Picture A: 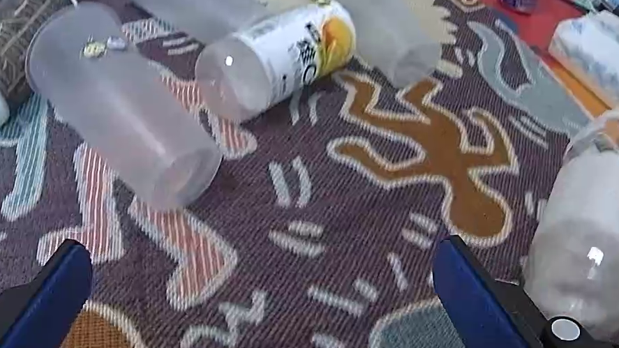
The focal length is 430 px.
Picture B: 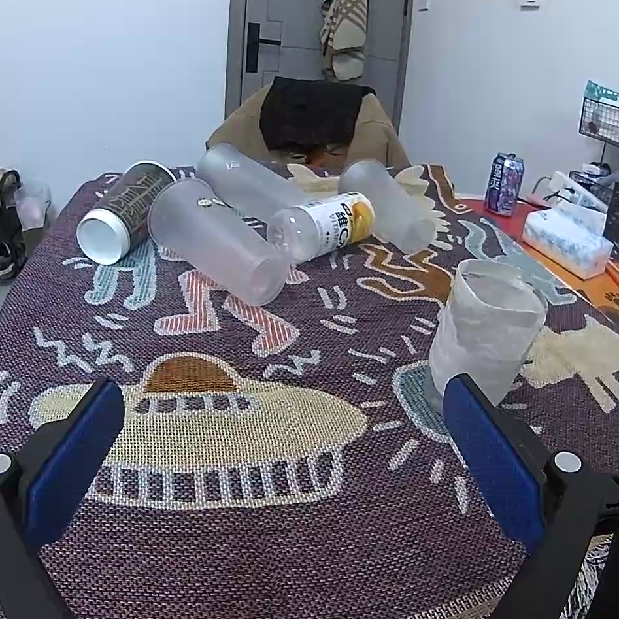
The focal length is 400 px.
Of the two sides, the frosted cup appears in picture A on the left.
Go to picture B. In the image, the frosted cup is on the left.
